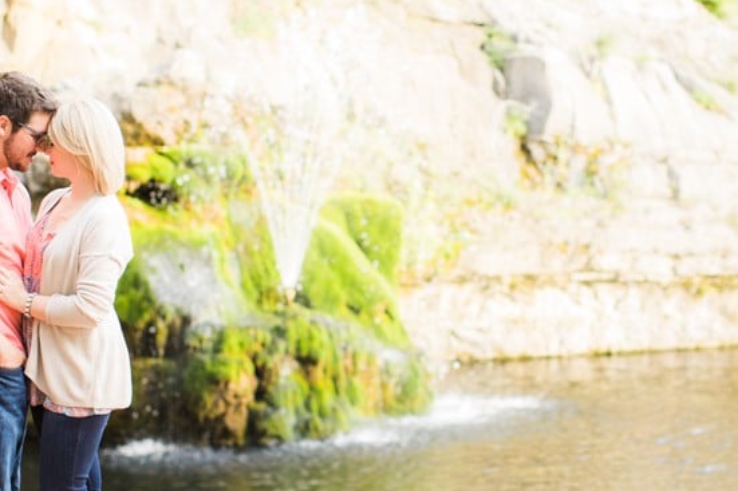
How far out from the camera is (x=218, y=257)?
11.7 meters

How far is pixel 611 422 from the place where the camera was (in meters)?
11.3

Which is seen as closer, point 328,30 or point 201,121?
point 201,121

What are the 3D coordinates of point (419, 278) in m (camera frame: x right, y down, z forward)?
(0.62, 0.41, 15.78)

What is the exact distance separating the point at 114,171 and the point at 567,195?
13942mm

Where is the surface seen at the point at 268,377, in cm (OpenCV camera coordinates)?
(-83, 109, 1084)

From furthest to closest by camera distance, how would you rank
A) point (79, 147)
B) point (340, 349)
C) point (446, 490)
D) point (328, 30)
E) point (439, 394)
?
point (328, 30) → point (439, 394) → point (340, 349) → point (446, 490) → point (79, 147)

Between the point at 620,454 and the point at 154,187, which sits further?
the point at 154,187

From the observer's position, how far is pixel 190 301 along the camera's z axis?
1106 cm

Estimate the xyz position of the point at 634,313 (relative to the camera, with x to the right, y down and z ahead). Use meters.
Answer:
(3.53, 0.91, 17.22)

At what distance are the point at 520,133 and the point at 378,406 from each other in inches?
313

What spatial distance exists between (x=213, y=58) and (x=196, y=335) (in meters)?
7.23

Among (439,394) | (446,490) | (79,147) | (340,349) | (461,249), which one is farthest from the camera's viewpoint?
(461,249)

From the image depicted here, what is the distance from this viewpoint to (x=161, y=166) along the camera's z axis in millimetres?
11925

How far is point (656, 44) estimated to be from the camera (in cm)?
2210

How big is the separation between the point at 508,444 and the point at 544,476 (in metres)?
1.23

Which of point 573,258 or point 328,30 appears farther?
point 328,30

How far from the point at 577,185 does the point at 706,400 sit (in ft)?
20.1

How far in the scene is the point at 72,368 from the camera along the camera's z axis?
419 cm

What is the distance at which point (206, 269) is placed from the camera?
37.4 feet

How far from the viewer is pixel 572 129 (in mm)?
18614

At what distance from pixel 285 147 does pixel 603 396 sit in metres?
4.36

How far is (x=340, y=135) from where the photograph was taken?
16955mm
